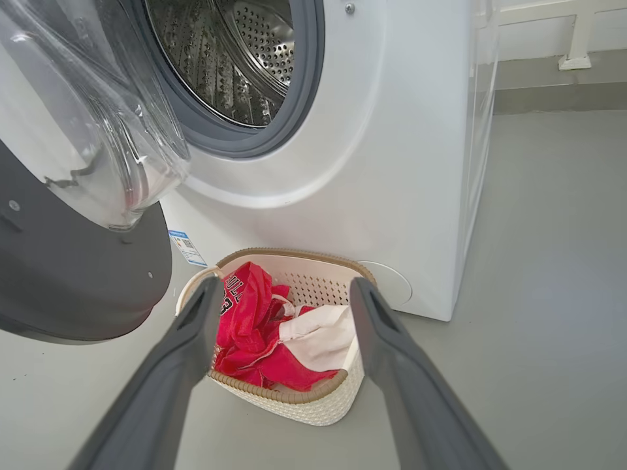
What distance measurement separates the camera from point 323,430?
0.457 m

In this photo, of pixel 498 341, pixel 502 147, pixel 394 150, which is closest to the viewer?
pixel 394 150

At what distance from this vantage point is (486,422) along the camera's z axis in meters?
0.426

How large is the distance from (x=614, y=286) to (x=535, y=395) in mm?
235

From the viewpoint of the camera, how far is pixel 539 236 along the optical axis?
2.095 feet

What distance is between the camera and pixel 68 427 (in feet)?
1.795

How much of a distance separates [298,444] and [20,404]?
64.1cm

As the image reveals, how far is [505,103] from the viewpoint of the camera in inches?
37.60

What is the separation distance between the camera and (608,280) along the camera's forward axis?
21.39 inches

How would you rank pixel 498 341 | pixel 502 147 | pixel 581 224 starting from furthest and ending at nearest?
pixel 502 147, pixel 581 224, pixel 498 341

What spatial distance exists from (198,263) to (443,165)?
61.0 centimetres

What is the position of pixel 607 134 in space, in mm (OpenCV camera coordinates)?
(689, -236, 812)

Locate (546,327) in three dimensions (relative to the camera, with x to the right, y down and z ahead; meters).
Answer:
(0.340, 0.136, 0.507)

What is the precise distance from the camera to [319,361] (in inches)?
18.95

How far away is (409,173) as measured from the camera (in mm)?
375

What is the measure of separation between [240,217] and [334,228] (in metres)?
0.179

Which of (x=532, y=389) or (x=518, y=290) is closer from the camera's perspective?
(x=532, y=389)

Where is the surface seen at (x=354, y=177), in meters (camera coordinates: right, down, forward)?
(0.049, -0.072, 0.408)

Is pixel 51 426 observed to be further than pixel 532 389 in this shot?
Yes

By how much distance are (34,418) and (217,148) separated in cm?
66.5

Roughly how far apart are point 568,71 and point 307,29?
938 mm

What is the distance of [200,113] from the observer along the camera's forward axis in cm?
52.3

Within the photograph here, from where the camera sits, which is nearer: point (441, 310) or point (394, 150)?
point (394, 150)
